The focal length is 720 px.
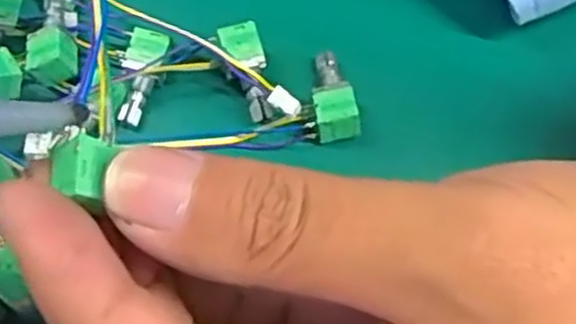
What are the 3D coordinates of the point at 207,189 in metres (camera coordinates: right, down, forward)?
(-0.014, 0.005, 0.123)

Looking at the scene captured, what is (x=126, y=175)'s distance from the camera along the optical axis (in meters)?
0.123

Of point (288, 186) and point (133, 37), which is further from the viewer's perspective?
point (133, 37)

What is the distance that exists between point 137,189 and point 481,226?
5.7 cm

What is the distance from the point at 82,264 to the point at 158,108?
0.106 meters

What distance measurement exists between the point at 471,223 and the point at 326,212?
23 mm

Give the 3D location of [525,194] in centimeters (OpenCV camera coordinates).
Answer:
(3.9, 0.6, 12.1)

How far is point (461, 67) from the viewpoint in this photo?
0.229m

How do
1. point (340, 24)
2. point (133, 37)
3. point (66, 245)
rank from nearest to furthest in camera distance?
point (66, 245) < point (133, 37) < point (340, 24)

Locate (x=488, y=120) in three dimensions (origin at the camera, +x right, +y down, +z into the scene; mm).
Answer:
(59, -12, 221)

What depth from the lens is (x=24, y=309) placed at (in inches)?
7.33

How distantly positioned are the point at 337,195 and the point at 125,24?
0.404 feet

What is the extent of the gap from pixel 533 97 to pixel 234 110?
0.294 feet

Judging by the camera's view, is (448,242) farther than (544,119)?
No

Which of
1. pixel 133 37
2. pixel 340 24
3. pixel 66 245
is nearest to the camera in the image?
pixel 66 245

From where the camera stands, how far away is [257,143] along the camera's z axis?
210 millimetres

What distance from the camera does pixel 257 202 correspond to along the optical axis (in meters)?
0.122

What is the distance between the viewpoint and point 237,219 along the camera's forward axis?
12.1 cm

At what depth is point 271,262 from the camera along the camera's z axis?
0.122 m

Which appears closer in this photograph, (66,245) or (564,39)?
(66,245)

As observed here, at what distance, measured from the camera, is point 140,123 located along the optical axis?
0.212 metres

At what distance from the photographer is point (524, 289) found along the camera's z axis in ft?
0.377
